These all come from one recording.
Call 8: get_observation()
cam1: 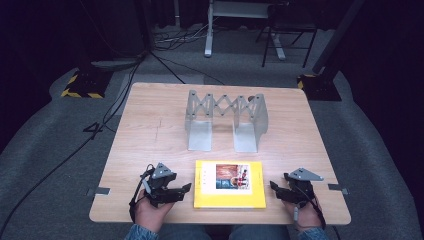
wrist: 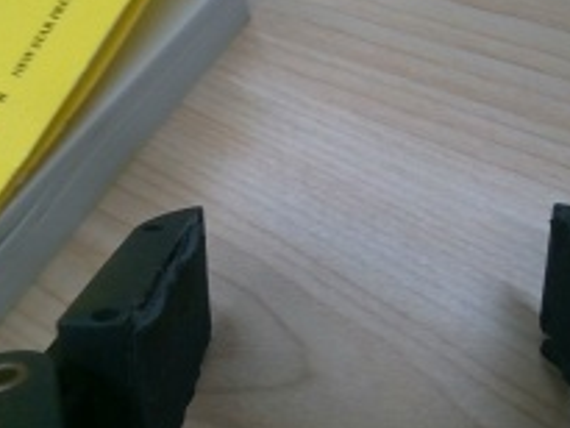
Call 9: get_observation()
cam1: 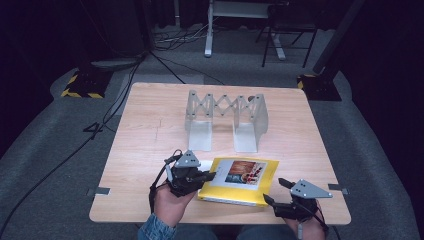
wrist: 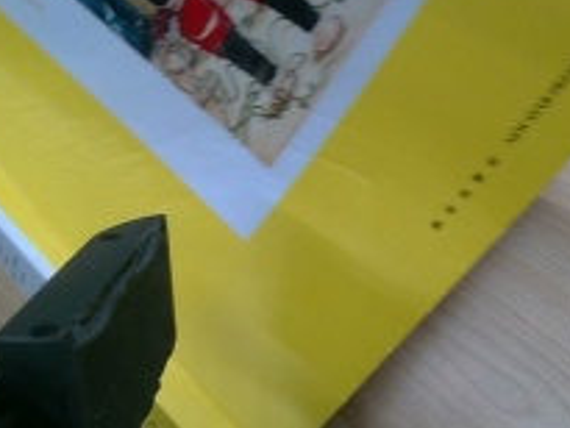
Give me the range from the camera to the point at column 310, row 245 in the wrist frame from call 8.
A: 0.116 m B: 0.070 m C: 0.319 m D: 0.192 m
A
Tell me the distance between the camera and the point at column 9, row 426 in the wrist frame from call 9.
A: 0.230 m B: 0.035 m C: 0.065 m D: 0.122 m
C
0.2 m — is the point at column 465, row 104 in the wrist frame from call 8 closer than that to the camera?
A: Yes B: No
A
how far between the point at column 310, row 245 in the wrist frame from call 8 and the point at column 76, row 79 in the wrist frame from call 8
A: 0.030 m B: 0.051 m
B
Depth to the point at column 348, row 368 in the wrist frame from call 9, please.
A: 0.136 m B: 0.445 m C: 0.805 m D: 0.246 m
A
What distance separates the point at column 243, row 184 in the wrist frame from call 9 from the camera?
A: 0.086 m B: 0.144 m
B
